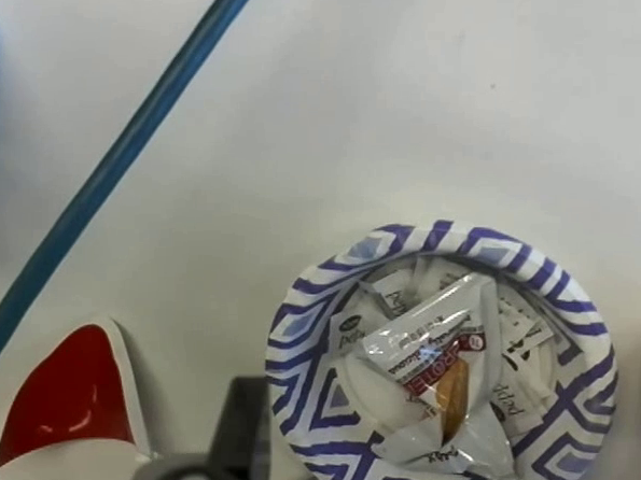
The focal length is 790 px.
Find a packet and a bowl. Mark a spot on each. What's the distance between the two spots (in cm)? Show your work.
Packet: pixel (432, 349), depth ≈ 34.2 cm
Bowl: pixel (331, 427), depth ≈ 37.4 cm
Offset in the image plane ≈ 5.8 cm
Depth offset = 37.4 - 34.2 = 3.2 cm
Total distance = √(offset in the image plane² + depth offset²) = √(5.8² + 3.2²) = 6.6 cm
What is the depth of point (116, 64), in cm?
34.1
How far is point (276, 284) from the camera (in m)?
0.373
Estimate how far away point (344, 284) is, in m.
0.336
